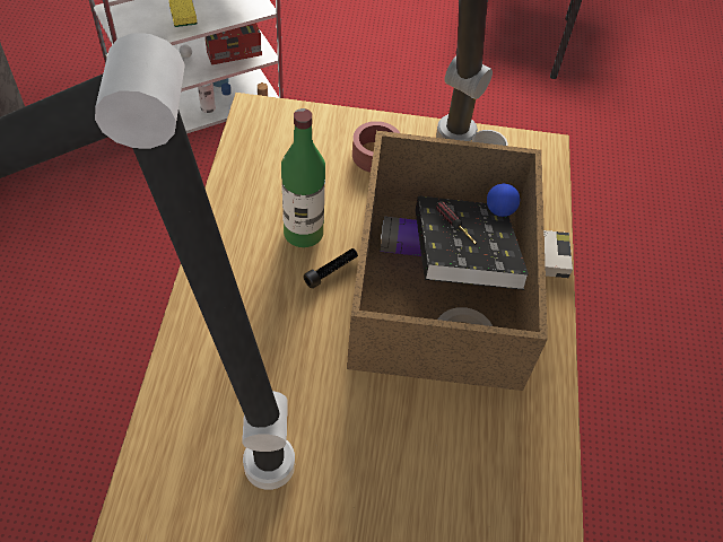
- Is the book at (462, 253) out past 2 m from the camera? Yes or no?
- no
- How far are the screwdriver at (452, 218) and the bolt at (329, 268) from each other in m?
- 0.24 m
- What is the distance between the camera and the screwdriver at (452, 218) in m?
- 1.39 m
